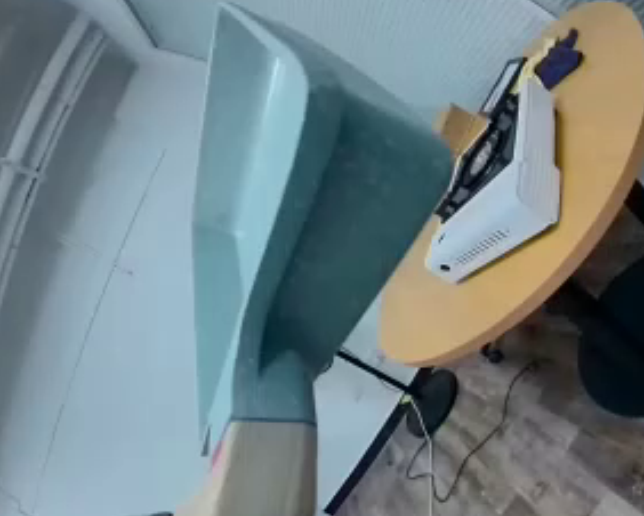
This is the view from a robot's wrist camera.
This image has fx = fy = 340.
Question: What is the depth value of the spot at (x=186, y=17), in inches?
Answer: 59.7 inches

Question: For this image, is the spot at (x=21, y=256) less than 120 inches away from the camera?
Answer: Yes

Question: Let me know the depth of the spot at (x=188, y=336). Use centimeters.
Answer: 193.9 centimeters

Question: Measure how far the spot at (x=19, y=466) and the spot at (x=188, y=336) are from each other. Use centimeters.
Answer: 191.3 centimeters

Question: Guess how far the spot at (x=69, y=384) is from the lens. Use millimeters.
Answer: 1828 millimeters

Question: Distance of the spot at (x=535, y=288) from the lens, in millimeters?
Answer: 448 millimeters

